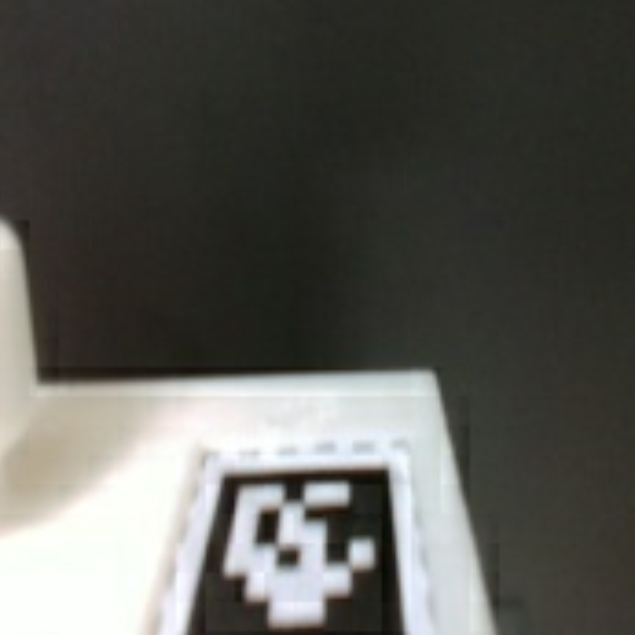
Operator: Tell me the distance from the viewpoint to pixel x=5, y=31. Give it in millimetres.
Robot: about 118 mm
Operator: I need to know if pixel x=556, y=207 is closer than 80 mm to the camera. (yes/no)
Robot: no
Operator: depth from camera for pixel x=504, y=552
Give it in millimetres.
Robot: about 139 mm
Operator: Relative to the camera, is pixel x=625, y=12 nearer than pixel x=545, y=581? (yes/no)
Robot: yes
